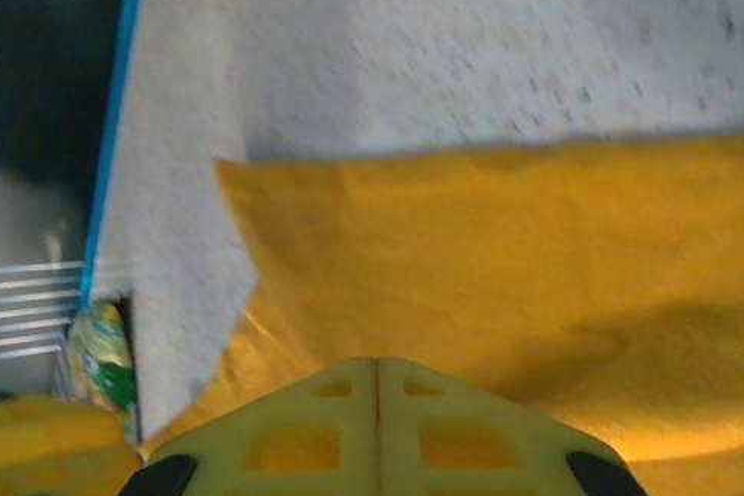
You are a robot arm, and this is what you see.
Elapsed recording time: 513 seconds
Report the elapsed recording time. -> 513 seconds
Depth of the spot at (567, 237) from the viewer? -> 15.4 cm
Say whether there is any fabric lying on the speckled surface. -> Yes, there is.
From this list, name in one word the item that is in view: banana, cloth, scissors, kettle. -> Cloth
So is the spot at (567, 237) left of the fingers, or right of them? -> Right
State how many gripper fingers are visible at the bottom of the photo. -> There are two gripper fingers.
